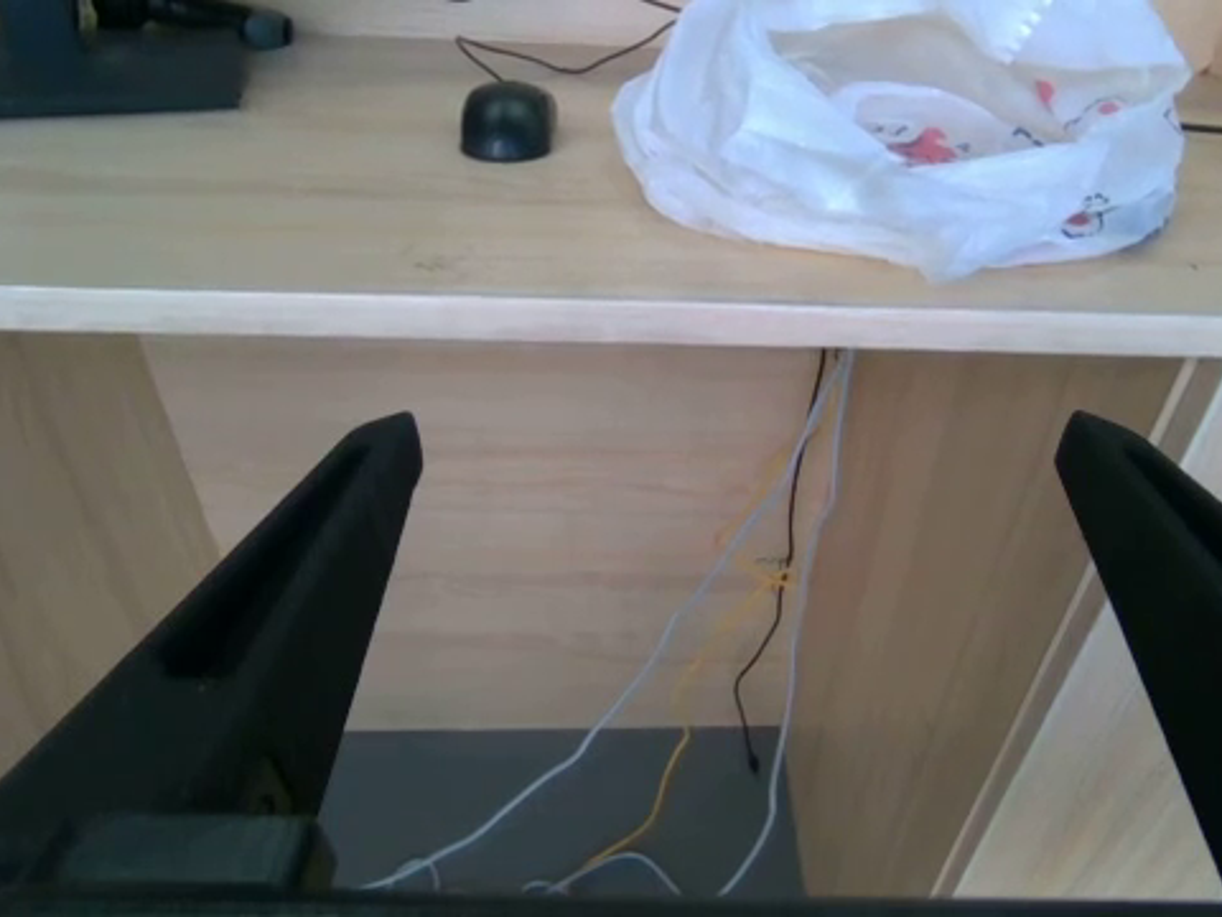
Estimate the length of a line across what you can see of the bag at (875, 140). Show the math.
Actual size ≈ 27.5 cm
Endpoints: (619, 140), (1182, 140)
Size in pixels = 1182 - 619 = 563 px
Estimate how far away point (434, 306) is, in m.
0.31
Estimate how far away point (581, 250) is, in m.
0.35
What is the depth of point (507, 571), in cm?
100.8
